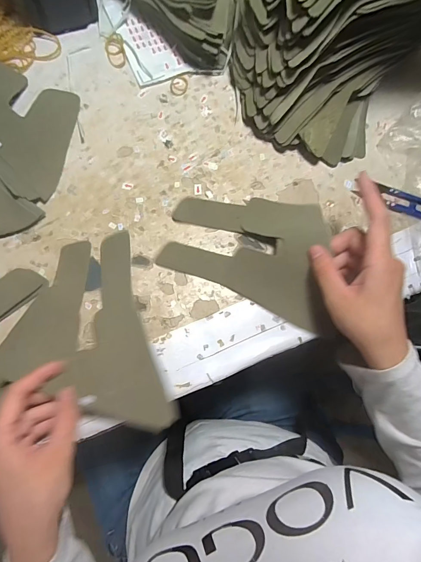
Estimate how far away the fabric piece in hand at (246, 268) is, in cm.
34.0
